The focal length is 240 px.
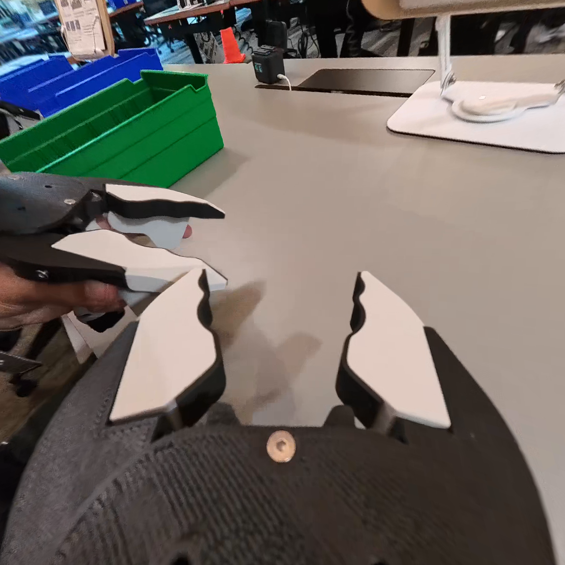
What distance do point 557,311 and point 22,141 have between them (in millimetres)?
696

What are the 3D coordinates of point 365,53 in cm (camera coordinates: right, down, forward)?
(70.3, -193.8, 200.5)

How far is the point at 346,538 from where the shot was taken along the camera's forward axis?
39 mm

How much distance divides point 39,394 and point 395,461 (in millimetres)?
1505

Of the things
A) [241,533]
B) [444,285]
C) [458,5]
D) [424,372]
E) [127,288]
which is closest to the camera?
[241,533]

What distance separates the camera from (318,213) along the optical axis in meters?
0.290

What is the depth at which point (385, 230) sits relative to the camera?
0.255m

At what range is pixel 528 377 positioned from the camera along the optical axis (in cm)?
16.1

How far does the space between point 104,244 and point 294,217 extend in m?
0.205

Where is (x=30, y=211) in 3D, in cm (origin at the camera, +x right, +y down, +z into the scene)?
(-14.6, -4.1, 13.7)

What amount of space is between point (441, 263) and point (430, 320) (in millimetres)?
62

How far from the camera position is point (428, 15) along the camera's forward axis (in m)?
0.252

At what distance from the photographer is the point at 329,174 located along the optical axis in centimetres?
32.8

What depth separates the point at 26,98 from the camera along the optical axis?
0.909 meters

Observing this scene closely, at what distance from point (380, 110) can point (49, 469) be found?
1.721ft

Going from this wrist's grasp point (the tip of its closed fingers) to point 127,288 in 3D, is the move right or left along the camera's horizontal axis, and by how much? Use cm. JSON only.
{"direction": "left", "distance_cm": 9.0}

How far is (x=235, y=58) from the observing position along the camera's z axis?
326.4 centimetres

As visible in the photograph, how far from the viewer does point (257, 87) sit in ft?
1.883

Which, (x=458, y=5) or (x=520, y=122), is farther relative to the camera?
(x=520, y=122)

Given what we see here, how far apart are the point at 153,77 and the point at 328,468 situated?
612mm

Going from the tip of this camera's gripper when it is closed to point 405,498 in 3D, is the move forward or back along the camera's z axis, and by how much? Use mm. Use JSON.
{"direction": "back", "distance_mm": 102}

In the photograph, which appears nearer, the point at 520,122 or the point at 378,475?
the point at 378,475

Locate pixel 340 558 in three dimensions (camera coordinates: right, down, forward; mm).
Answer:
(9, 43, 37)

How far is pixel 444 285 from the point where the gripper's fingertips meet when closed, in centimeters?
15.5

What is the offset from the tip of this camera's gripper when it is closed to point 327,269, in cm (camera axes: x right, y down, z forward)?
(4.6, -0.7, 9.7)

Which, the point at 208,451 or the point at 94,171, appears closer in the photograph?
the point at 208,451

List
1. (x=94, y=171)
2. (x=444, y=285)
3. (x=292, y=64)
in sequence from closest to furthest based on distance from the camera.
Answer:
(x=444, y=285) < (x=94, y=171) < (x=292, y=64)
